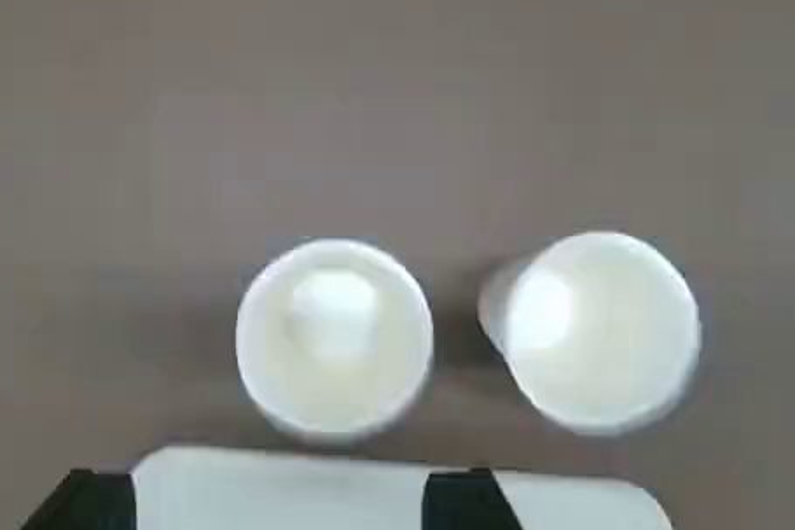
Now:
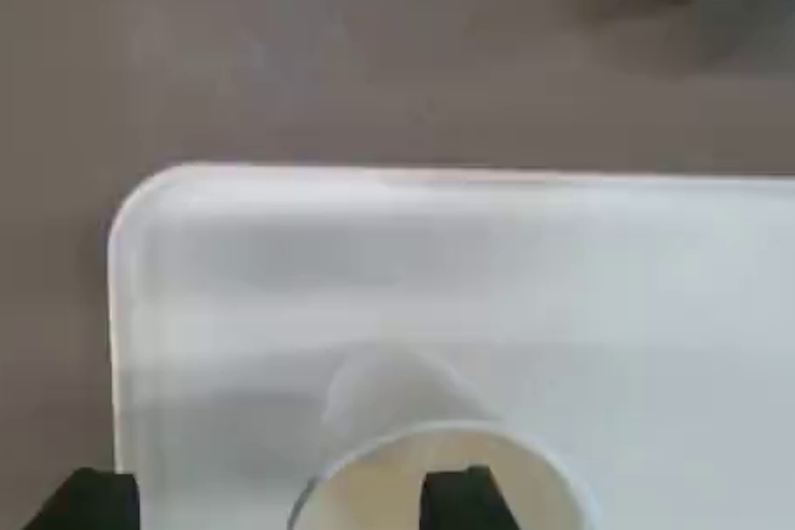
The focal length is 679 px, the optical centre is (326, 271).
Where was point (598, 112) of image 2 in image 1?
[454, 431]
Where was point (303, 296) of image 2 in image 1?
out of view
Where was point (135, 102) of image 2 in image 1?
[151, 406]
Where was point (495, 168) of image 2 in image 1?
[384, 464]
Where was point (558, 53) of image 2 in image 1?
[427, 392]
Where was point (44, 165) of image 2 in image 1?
[88, 442]
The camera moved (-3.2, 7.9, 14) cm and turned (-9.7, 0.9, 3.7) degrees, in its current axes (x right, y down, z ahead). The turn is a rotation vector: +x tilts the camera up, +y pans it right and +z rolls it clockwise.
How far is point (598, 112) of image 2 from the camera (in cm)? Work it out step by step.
Same point in image 1: (454, 431)
Lens distortion: small
With the camera's turn undone = (454, 431) rotated by (9.7, -0.9, -3.7) degrees = (446, 305)
Parallax in y = 305 − 112 = 193 px
Pixels from centre = 305 − 271 = 34 px
Depth = (focal length × move down − pixels from centre × move ahead) / parallax = (679 × 7.9 − 34 × 14) / 193 = (5364.1 − 476) / 193 = 4888.1 / 193 = 25.3 cm
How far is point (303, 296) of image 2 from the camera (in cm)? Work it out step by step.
Same point in image 1: out of view, so can't triangulate
Estimated depth ≈ 25.7 cm
